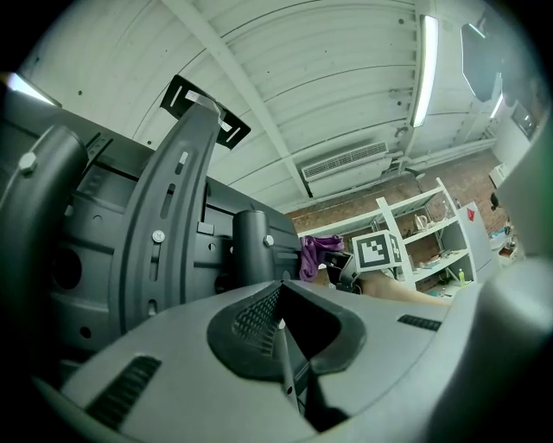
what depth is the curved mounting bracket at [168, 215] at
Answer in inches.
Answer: 4.4 inches
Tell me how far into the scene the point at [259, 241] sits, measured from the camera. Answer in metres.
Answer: 0.147 metres
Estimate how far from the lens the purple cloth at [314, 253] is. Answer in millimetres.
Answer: 298 millimetres
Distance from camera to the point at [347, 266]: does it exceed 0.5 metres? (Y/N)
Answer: N
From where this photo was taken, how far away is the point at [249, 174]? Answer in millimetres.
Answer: 1915 millimetres
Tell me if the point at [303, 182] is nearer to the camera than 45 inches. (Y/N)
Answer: N
